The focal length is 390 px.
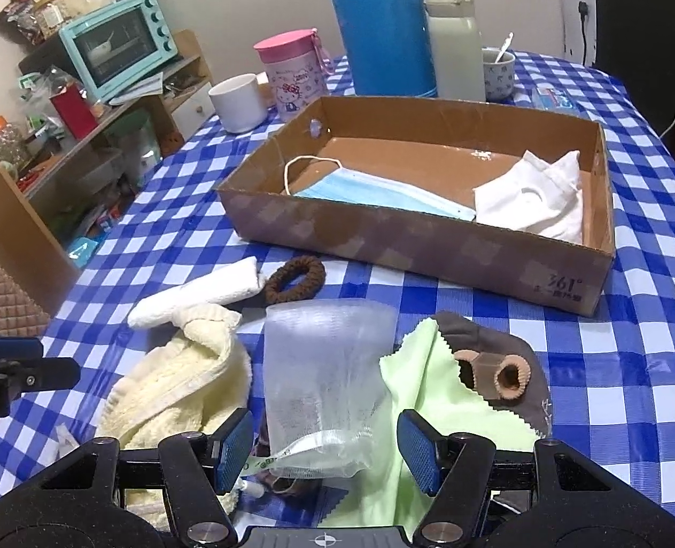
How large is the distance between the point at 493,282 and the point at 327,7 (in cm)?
118.1

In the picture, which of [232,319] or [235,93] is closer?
[232,319]

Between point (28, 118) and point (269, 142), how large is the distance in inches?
41.84

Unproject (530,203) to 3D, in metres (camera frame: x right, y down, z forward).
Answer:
(0.171, -0.066, 0.323)

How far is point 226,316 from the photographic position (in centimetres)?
26.7

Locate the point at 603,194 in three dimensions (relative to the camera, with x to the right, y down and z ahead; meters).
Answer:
(0.214, -0.071, 0.267)

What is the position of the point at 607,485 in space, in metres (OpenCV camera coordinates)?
(0.056, 0.041, 0.059)

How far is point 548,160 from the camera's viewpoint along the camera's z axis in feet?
1.294

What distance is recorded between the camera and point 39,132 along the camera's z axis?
80.7 centimetres

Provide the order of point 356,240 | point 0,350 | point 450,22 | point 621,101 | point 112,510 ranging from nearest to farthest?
point 112,510
point 0,350
point 356,240
point 450,22
point 621,101

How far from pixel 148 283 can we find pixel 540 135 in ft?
1.490

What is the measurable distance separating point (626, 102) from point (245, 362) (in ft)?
2.318

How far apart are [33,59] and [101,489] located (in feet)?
4.493

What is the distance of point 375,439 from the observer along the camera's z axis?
0.178 metres

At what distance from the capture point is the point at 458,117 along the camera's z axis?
41.7cm

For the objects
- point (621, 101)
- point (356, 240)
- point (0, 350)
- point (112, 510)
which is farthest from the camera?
point (621, 101)

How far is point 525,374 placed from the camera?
19.3 centimetres

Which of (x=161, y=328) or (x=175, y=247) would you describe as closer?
(x=161, y=328)

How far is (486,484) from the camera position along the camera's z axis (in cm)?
6.8

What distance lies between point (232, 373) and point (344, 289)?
122 millimetres

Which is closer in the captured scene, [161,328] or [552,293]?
[552,293]

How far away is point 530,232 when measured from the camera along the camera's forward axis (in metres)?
0.307

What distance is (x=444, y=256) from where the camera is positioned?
0.958 feet
